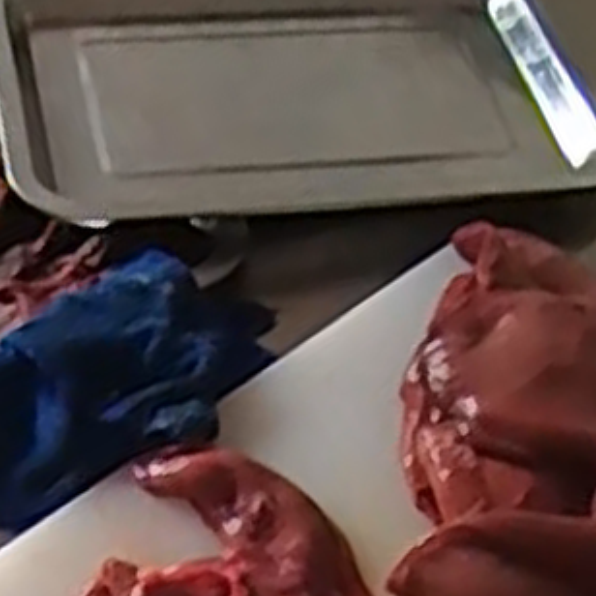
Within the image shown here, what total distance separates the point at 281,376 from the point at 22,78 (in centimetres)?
22.6

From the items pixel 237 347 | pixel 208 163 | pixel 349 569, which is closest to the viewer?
pixel 349 569

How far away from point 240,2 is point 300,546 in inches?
14.89

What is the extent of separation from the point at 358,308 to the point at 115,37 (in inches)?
9.27

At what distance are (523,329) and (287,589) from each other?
0.497 feet

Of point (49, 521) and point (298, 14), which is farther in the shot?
point (298, 14)

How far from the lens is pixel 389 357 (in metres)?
0.65

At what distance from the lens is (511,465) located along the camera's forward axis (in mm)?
565

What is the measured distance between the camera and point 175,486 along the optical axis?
565 mm

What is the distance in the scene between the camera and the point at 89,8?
789 mm

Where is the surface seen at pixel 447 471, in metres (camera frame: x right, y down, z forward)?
(0.060, 0.069, 0.570)

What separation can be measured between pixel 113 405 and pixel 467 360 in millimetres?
148

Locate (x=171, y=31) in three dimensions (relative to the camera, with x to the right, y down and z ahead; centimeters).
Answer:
(-7.0, -14.5, 80.2)

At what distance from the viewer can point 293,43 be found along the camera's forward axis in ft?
2.65

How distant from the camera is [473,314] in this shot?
2.008 ft

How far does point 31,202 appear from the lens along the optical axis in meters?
0.66

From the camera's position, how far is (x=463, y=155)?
0.73 meters

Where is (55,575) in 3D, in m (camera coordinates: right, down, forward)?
(-0.094, 0.107, 0.540)

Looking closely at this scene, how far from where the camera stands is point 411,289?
66.2 cm

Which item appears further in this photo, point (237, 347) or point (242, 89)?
point (242, 89)

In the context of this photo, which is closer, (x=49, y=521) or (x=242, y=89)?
(x=49, y=521)

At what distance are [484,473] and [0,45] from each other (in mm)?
356

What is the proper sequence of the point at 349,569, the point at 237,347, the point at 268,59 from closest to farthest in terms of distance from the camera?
the point at 349,569 < the point at 237,347 < the point at 268,59
